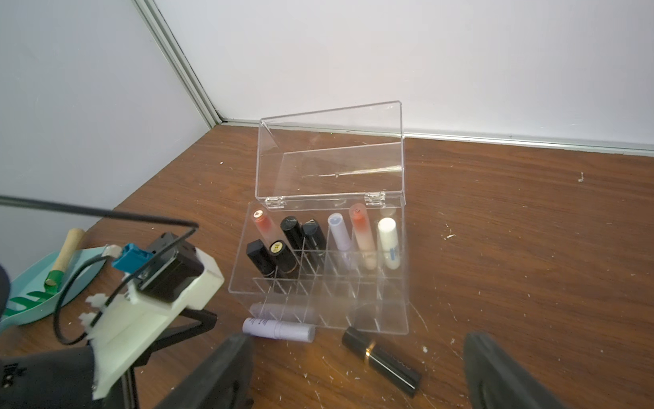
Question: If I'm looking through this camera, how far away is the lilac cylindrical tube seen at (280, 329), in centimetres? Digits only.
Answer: 31

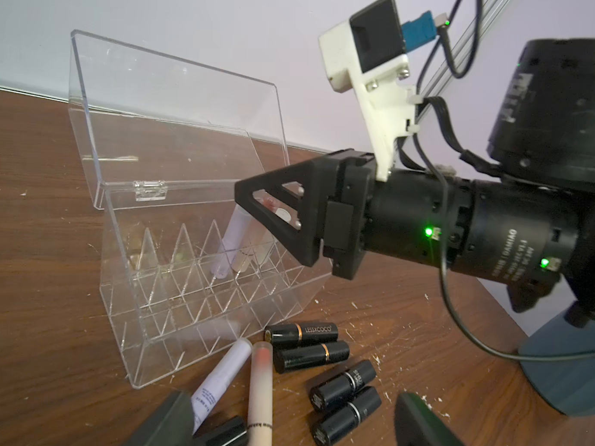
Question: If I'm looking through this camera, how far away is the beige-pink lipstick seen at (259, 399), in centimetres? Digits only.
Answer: 22

